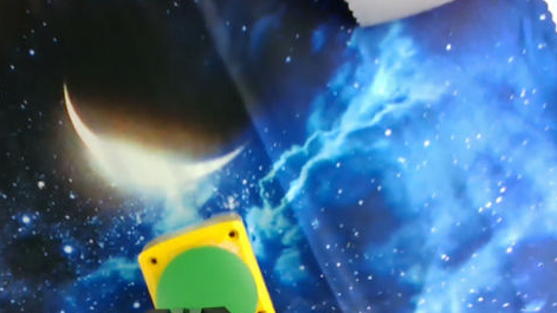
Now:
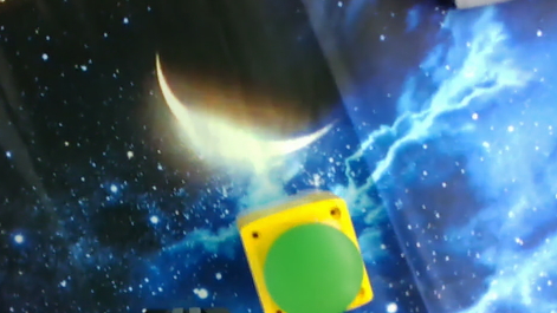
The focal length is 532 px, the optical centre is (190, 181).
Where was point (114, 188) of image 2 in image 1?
[26, 219]
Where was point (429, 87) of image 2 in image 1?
[339, 105]
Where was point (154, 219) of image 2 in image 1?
[68, 248]
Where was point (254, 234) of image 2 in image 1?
[153, 260]
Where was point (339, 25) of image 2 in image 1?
[245, 49]
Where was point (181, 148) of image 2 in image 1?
[93, 176]
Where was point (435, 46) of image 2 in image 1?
[342, 65]
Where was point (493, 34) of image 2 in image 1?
[401, 50]
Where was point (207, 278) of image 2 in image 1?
[125, 307]
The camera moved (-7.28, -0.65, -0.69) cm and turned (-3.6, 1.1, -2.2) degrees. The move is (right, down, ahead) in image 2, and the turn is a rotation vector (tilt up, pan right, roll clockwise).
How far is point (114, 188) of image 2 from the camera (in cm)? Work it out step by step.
Same point in image 1: (26, 219)
Lens distortion: small
With the camera's turn undone = (26, 219) rotated by (3.6, -1.1, 2.2) degrees = (14, 179)
Parallax in x = 14 − 114 = -100 px
Pixels from centre = 14 − 190 = -176 px
Depth = (focal length × move right − pixels from centre × move ahead) / parallax = (532 × (-7.28) − (-176) × (-0.69)) / (-100) = (-3872.96 − 121.44) / (-100) = -3994.4 / (-100) = 39.9 cm
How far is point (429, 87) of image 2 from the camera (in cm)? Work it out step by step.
Same point in image 1: (339, 105)
Lens distortion: small
With the camera's turn undone = (339, 105) rotated by (3.6, -1.1, 2.2) degrees = (333, 77)
Parallax in x = 333 − 429 = -96 px
Pixels from centre = 333 − 190 = 143 px
Depth = (focal length × move right − pixels from centre × move ahead) / parallax = (532 × (-7.28) − 143 × (-0.69)) / (-96) = (-3872.96 − (-98.67)) / (-96) = -3774.29 / (-96) = 39.3 cm
